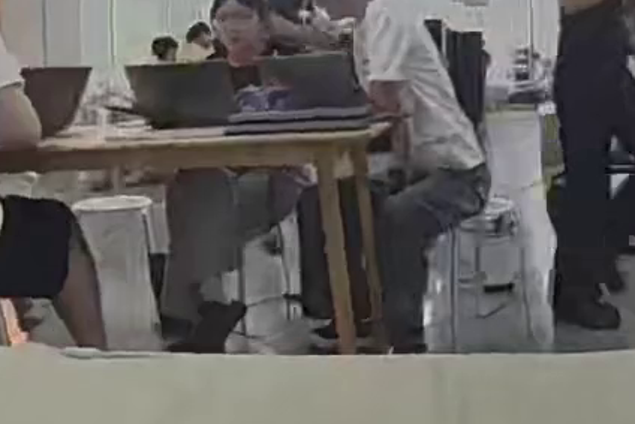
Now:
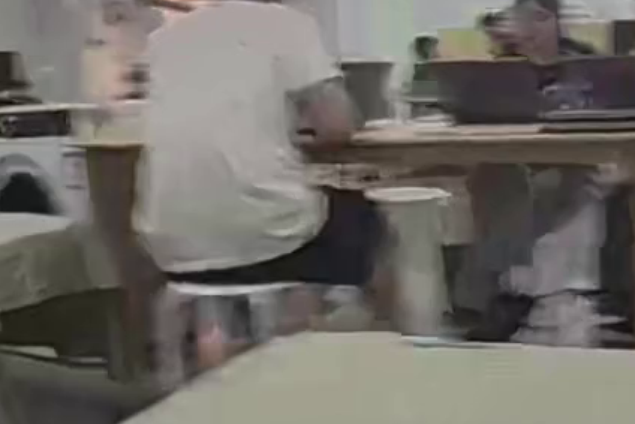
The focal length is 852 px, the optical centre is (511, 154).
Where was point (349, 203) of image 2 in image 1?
[43, 213]
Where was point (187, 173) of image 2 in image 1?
out of view
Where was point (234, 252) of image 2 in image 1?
out of view
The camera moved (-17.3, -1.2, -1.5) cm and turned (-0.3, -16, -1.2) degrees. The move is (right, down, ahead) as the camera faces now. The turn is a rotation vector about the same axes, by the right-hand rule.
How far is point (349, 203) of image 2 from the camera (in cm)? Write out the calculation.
In image 1: (43, 213)
Lens distortion: too large to triangulate
Depth ≈ 209.2 cm
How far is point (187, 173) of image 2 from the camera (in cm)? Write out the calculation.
In image 1: out of view, so can't triangulate
Depth ≈ 176.9 cm
